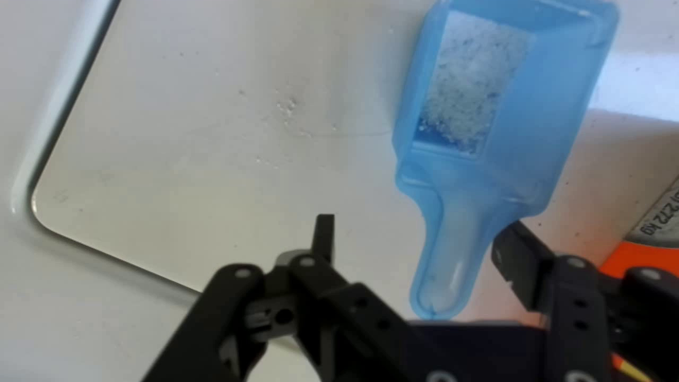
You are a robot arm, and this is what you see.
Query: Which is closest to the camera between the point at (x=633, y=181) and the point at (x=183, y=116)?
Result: the point at (x=183, y=116)
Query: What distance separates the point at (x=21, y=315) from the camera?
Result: 7 inches
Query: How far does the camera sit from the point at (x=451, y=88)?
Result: 7 inches
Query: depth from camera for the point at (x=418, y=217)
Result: 8 inches
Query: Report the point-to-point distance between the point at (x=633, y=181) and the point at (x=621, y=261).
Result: 2 inches
